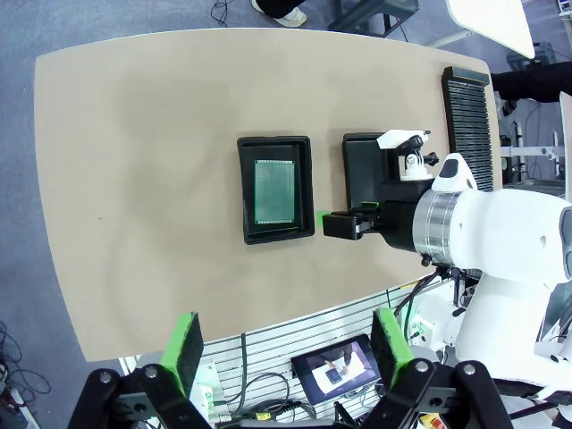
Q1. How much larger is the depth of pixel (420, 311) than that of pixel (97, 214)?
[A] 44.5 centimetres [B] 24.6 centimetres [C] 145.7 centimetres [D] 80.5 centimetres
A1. A

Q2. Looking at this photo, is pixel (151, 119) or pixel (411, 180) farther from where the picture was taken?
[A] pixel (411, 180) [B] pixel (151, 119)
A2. B

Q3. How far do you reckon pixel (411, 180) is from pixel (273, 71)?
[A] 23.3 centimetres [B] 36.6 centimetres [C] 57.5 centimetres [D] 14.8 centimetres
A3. B

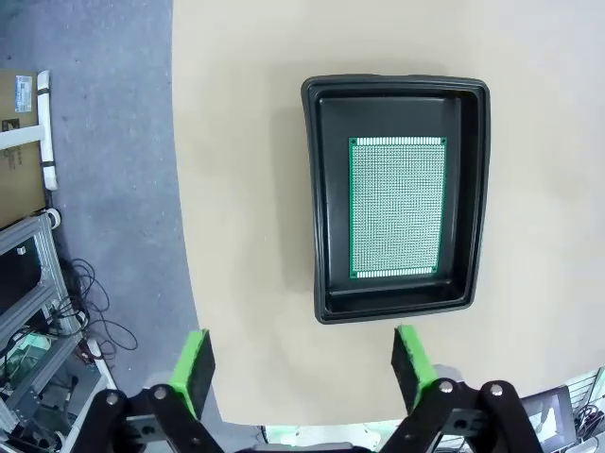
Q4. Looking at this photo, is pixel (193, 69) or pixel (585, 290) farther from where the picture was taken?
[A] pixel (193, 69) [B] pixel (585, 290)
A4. B

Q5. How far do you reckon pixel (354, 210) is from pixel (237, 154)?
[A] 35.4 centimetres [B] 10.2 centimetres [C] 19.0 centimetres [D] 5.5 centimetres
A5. B

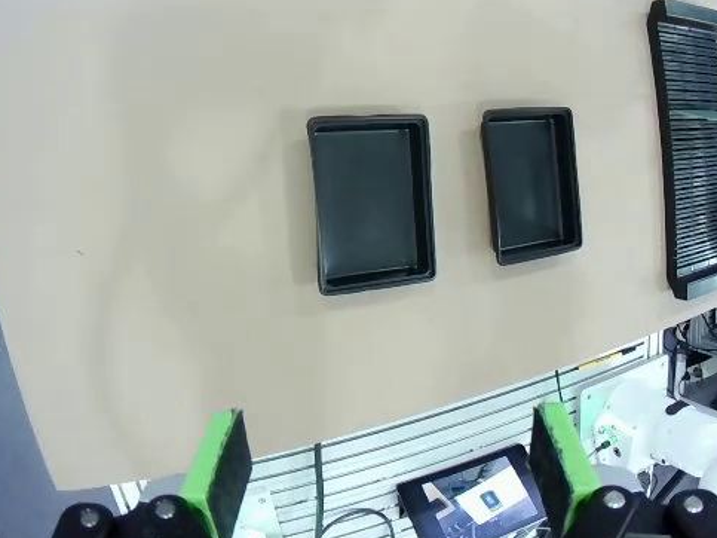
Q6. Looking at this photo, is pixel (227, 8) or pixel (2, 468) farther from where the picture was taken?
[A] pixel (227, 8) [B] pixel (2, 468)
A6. B

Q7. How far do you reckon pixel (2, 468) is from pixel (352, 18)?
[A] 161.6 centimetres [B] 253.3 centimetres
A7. A

